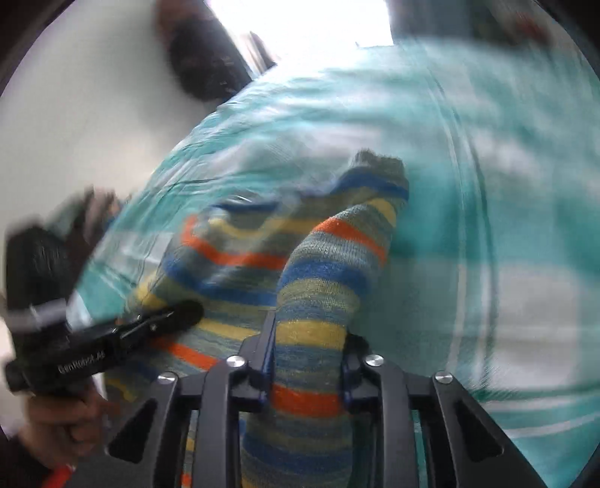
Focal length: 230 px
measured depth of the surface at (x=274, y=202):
16.6 cm.
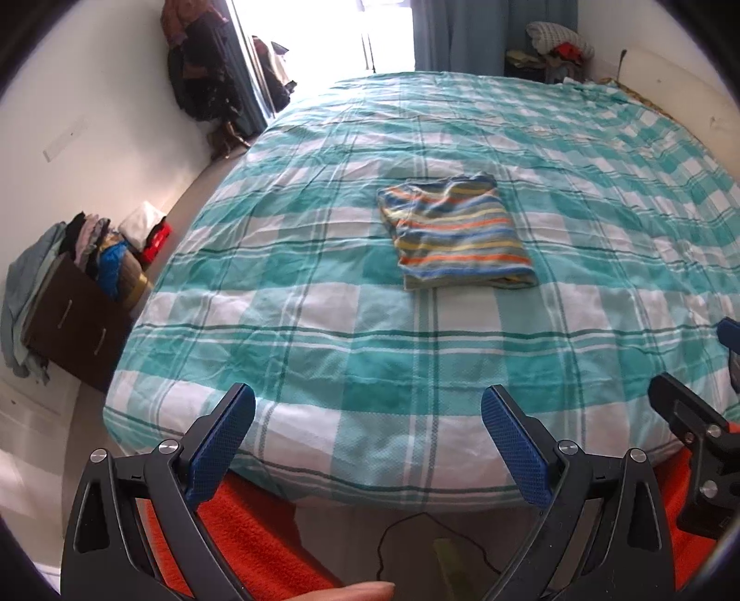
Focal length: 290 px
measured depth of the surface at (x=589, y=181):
47.8 cm.
